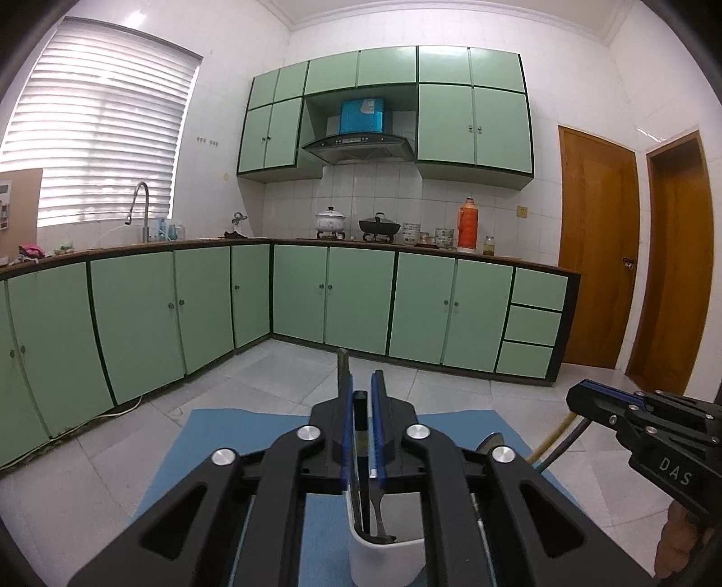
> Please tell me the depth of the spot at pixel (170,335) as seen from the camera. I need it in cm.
118.3 centimeters
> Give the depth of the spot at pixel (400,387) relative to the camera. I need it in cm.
154.3 centimeters
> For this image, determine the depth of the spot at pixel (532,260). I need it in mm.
1837 millimeters
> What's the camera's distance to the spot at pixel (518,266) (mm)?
1428 millimeters
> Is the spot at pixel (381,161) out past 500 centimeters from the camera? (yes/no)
no
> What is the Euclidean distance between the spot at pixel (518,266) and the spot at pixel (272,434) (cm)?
155.6 centimeters
